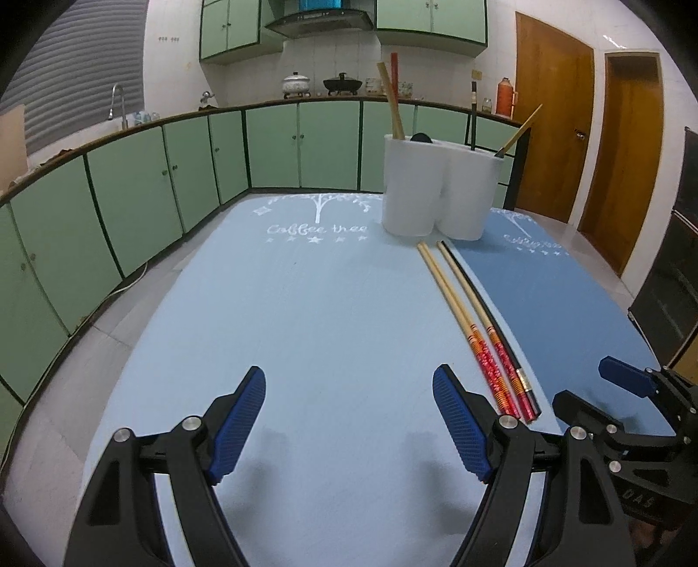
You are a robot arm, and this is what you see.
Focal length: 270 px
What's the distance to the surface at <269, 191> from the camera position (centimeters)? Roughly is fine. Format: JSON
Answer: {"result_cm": 207}
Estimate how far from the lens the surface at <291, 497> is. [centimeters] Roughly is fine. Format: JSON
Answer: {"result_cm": 11}
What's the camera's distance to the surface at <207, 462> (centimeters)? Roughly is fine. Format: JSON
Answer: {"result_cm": 6}
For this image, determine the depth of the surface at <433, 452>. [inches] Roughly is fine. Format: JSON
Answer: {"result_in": 5}
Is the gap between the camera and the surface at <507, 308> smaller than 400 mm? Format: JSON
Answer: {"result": true}
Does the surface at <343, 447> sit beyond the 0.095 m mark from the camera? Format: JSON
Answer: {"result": true}
